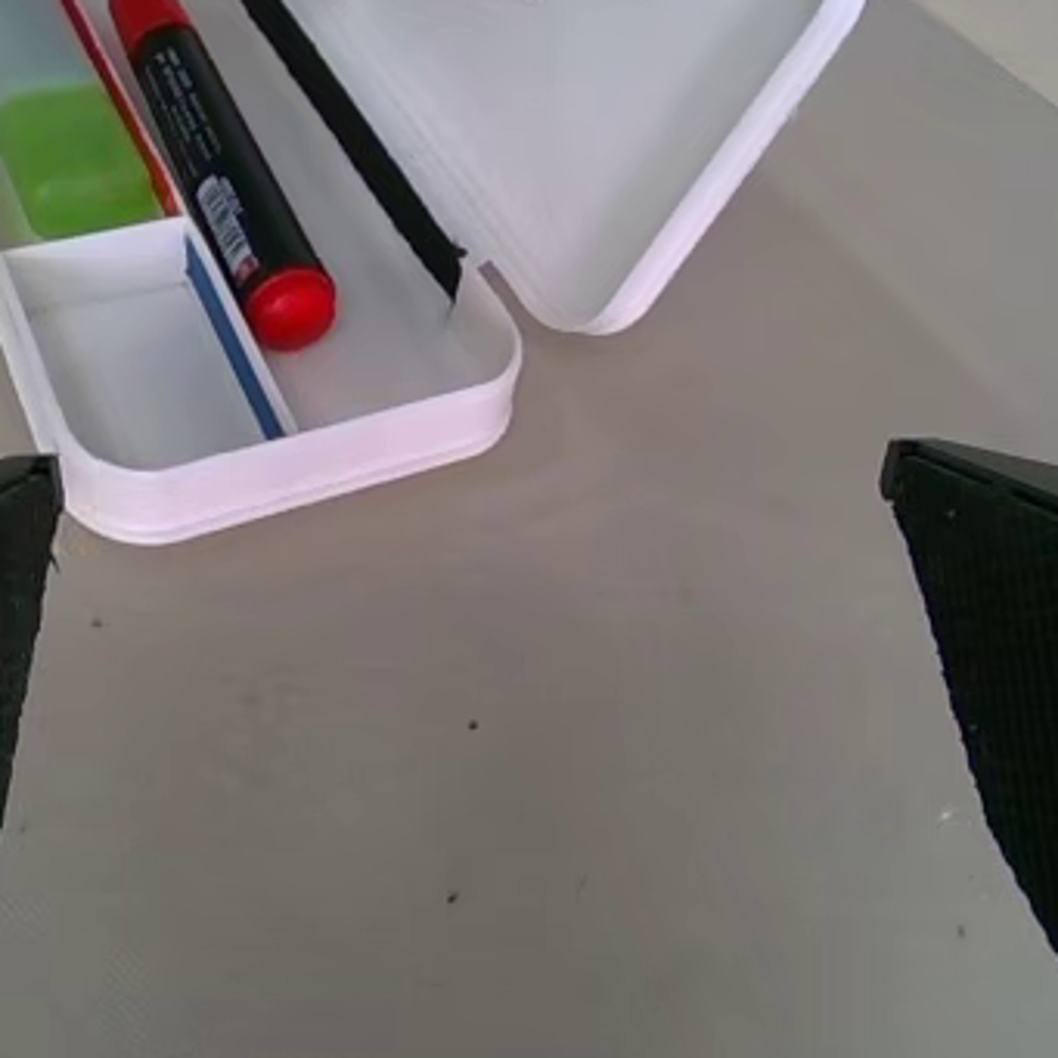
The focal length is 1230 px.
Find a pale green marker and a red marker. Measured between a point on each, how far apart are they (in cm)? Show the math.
Pale green marker: at (69, 156), depth ~ 24.2 cm
Red marker: at (283, 283), depth ~ 22.0 cm
Gap across the image ~ 5.2 cm
Depth gap = 24.2 - 22.0 = 2.2 cm
Straight-line distance = sqrt(gap across the image**2 + depth gap**2) = sqrt(5.2**2 + 2.2**2) = 5.6 cm
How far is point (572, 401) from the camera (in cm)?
23.1
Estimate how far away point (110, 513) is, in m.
0.192
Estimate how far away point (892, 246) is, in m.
0.272
